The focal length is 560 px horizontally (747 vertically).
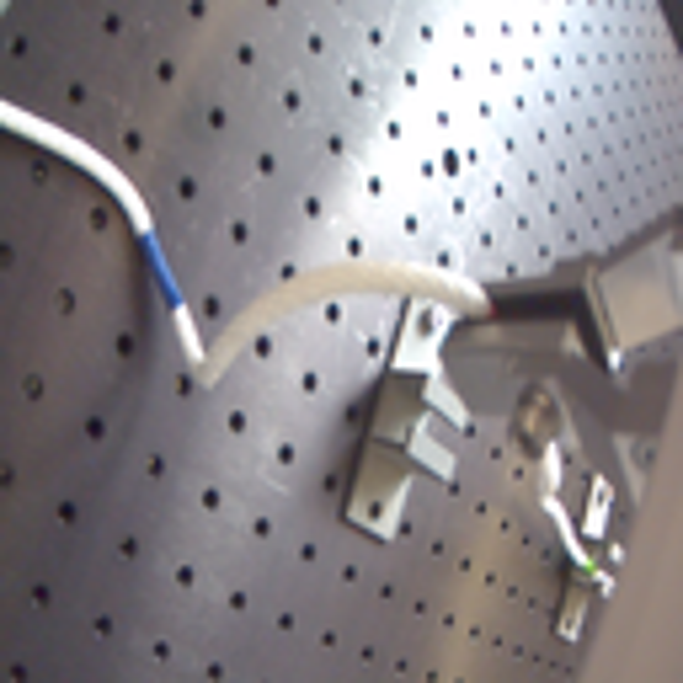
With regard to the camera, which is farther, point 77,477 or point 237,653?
point 237,653

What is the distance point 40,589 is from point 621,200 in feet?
1.325

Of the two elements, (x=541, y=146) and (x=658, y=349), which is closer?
(x=541, y=146)

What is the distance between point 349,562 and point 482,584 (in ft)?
0.316

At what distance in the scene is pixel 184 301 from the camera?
19.6 centimetres

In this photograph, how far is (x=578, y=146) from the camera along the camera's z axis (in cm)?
34.2

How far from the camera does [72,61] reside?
167 mm

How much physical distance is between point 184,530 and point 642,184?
1.283 ft

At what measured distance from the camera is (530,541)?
0.322 meters

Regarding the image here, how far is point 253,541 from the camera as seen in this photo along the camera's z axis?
21.4 cm

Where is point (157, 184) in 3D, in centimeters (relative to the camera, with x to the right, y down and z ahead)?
(-6.7, -4.3, 18.8)

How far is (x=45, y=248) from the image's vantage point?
16.6 cm

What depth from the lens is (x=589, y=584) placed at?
1.130 feet

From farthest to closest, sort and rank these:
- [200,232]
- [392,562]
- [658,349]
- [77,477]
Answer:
[658,349] → [392,562] → [200,232] → [77,477]

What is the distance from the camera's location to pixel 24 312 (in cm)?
16.3

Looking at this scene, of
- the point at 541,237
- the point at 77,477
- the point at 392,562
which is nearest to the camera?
the point at 77,477

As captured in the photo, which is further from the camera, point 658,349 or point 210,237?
point 658,349

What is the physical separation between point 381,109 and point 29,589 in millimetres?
206

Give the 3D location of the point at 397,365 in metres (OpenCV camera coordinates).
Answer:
(0.023, 0.007, 0.248)

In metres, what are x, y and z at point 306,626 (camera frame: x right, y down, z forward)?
(-0.017, 0.091, 0.230)

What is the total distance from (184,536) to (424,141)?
0.563 ft

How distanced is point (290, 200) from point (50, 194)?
93mm

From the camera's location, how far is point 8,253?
0.175 m
